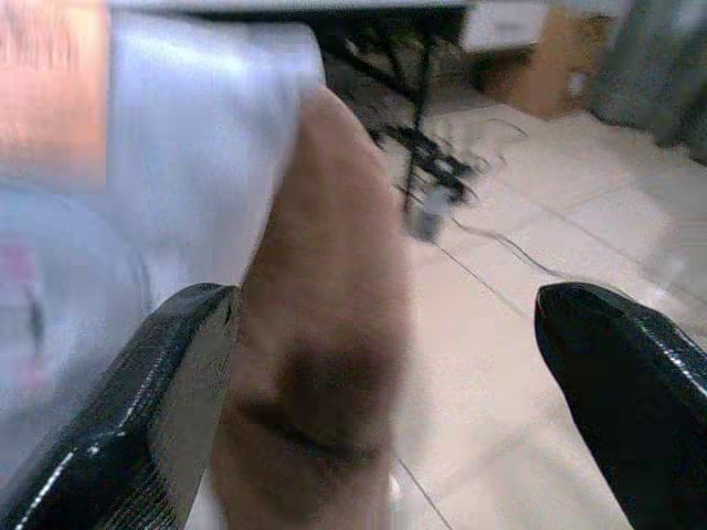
Q1. Tell me which of point (423,441) and point (674,378) is more distant from the lens.
A1. point (423,441)

Q2. how far behind point (667,511), depth-wise, is point (185,293) (cm)?
A2. about 2.6 centimeters

Q3. Estimate depth: point (130,474). Give it in cm.
A3. about 5.7 centimeters

